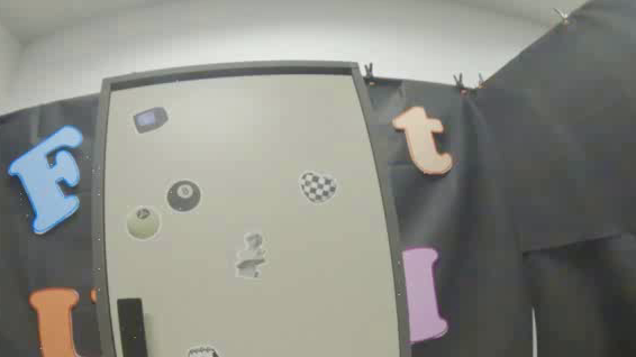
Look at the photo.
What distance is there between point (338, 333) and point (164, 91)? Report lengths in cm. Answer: 45.4cm
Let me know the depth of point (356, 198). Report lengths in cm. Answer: 46.4cm
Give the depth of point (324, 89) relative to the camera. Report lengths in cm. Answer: 52.6cm
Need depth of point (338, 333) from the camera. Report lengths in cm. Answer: 39.6cm
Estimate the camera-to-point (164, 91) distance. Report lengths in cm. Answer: 49.2cm
